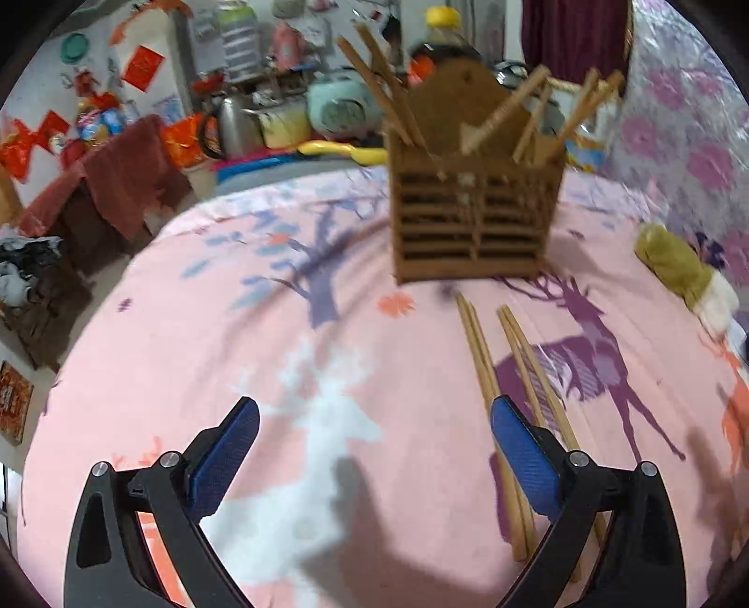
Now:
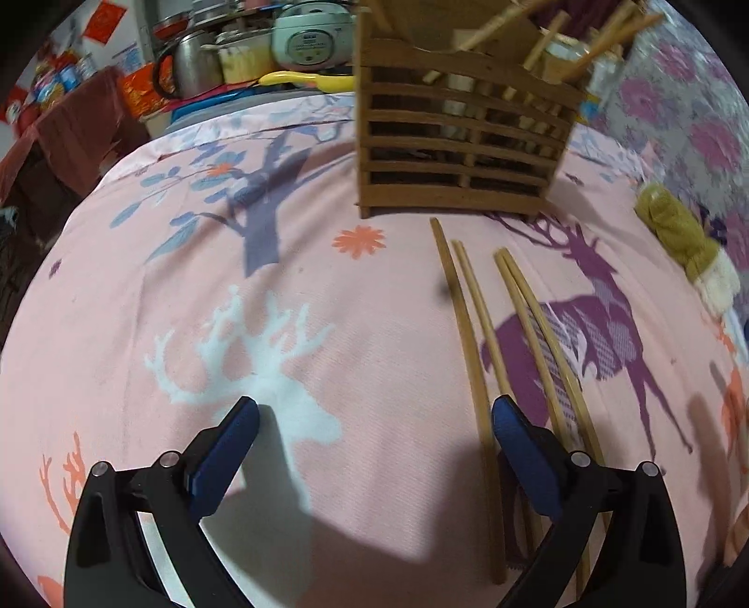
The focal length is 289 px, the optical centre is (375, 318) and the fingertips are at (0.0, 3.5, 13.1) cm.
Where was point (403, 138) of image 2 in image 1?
[425, 225]
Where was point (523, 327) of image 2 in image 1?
[516, 363]
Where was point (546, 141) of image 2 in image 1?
[536, 214]
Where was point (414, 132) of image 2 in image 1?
[434, 219]
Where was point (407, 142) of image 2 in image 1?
[428, 228]
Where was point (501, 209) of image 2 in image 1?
[505, 272]
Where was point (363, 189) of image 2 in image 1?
[397, 263]
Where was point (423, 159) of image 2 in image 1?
[442, 239]
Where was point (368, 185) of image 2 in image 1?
[401, 262]
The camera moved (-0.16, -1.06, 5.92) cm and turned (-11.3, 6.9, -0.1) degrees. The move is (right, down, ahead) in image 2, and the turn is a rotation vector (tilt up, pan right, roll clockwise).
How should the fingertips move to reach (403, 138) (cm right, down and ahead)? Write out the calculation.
Same point in image 1: (425, 225)
Lens distortion: too large to triangulate
Depth ≈ 14.1 cm
Right of the camera ≈ 1.6 cm
Down from the camera ≈ -10.3 cm
From the fingertips = (right, down, depth) - fingertips = (1.6, -10.3, 14.1) - (0.0, 3.5, 13.1) = (1.6, -13.8, 1.0) cm
Would closing now pinch that exact spot? no
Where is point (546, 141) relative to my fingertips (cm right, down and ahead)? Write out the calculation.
Same point in image 1: (536, 214)
Lens distortion: too large to triangulate
Depth ≈ 13.9 cm
Right of the camera ≈ 11.3 cm
Down from the camera ≈ -11.8 cm
From the fingertips = (right, down, depth) - fingertips = (11.3, -11.8, 13.9) - (0.0, 3.5, 13.1) = (11.3, -15.3, 0.8) cm
Would closing now pinch that exact spot? no
